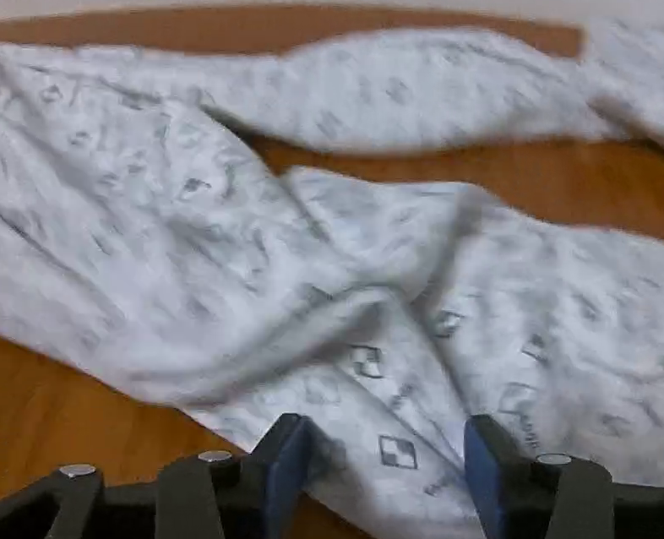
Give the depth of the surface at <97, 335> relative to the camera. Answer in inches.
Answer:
7.9 in
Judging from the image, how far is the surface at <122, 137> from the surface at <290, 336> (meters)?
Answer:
0.144 m
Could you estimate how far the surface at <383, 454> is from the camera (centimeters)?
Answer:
15.7 cm
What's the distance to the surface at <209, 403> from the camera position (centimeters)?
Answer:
18.2 cm
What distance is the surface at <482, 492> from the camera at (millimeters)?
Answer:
108 mm
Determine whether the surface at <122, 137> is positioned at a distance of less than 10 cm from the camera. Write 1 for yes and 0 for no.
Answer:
0
